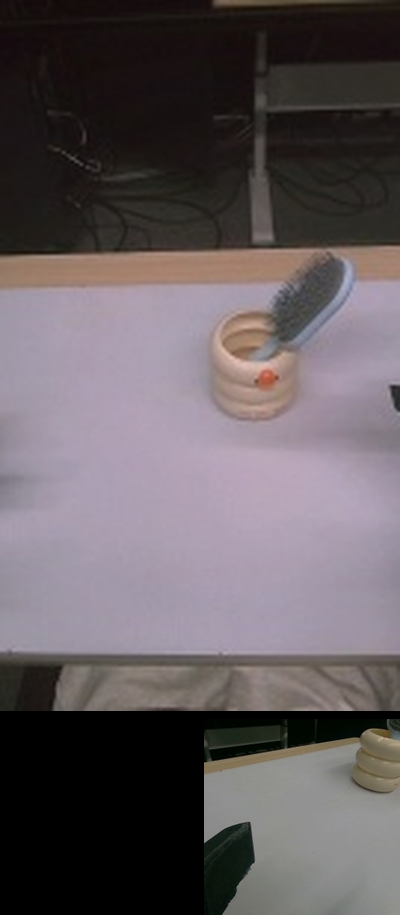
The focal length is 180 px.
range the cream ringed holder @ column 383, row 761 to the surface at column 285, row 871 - 24.9 cm
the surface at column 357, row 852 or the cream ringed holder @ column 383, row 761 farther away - the cream ringed holder @ column 383, row 761
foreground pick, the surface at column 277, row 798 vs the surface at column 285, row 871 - the surface at column 285, row 871
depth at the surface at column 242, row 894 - 17.1 cm
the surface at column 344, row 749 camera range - 53.1 cm
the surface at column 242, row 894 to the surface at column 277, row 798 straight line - 16.4 cm
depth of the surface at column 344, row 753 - 50.4 cm
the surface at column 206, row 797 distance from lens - 28.5 cm
